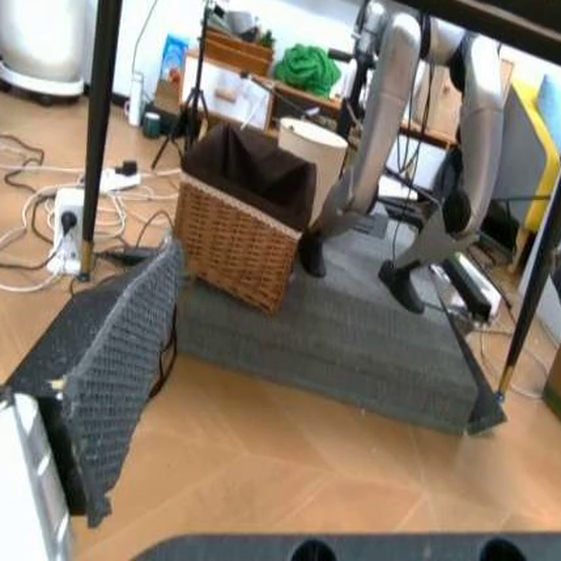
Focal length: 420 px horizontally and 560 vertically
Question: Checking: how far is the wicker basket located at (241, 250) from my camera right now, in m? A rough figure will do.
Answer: 1.03 m from the camera.

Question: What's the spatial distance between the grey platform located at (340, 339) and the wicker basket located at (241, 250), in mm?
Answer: About 299 mm.

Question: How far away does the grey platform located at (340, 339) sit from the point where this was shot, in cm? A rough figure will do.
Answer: Somewhere near 107 cm.

